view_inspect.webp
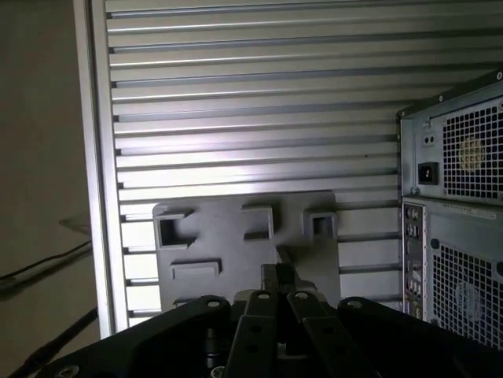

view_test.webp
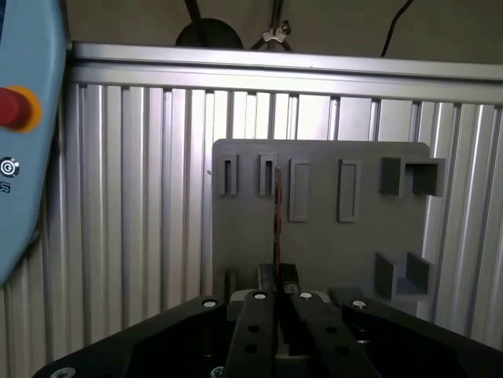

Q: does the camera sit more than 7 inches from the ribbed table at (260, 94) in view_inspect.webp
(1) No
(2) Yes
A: (2) Yes
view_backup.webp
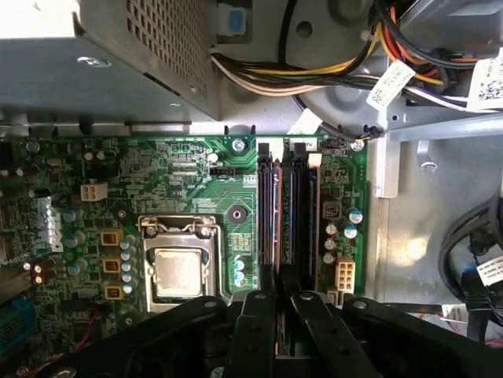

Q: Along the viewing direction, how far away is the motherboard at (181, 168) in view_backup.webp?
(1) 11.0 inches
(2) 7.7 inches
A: (2) 7.7 inches
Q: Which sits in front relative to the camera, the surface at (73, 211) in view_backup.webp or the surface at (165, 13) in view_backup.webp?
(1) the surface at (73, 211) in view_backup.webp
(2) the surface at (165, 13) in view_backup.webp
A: (2) the surface at (165, 13) in view_backup.webp
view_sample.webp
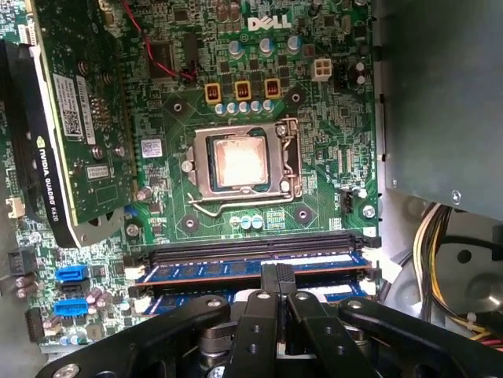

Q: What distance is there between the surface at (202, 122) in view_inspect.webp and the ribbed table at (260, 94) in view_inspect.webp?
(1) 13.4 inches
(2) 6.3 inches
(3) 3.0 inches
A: (3) 3.0 inches
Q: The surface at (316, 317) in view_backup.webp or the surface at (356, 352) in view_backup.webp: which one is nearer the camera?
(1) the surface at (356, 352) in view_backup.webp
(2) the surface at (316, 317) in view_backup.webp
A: (1) the surface at (356, 352) in view_backup.webp
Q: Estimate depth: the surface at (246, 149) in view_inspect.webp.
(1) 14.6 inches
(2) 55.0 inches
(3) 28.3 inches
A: (1) 14.6 inches
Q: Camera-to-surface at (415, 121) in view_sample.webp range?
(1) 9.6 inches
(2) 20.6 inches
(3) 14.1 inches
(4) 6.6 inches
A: (4) 6.6 inches
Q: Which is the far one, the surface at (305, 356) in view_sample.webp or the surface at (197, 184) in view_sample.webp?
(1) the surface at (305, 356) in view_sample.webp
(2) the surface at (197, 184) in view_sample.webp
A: (2) the surface at (197, 184) in view_sample.webp
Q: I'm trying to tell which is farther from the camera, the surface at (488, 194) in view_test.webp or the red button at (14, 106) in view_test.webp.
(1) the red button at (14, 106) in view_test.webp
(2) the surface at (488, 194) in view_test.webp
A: (2) the surface at (488, 194) in view_test.webp
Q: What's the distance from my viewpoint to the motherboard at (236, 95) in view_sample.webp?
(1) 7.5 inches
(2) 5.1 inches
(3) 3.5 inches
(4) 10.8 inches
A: (1) 7.5 inches
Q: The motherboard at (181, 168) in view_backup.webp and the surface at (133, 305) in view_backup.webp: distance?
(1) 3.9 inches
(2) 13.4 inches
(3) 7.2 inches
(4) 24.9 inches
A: (1) 3.9 inches
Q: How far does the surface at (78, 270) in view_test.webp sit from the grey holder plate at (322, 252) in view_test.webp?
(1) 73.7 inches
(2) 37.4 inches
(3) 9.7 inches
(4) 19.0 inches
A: (3) 9.7 inches
